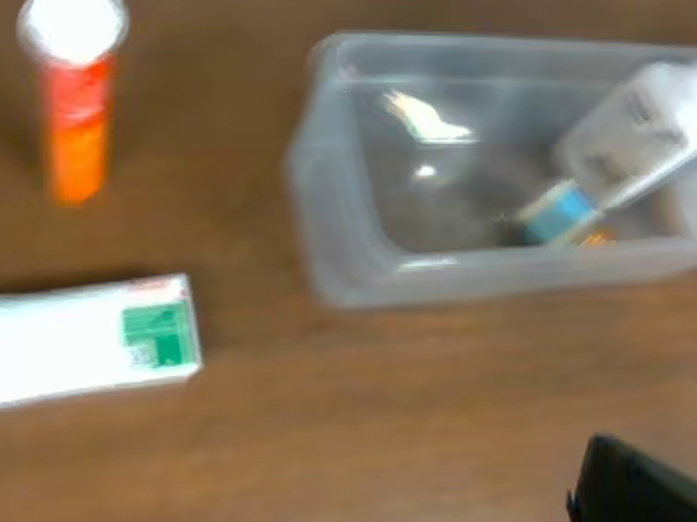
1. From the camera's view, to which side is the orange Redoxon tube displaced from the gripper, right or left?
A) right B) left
B) left
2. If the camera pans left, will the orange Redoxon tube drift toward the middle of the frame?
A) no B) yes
B) yes
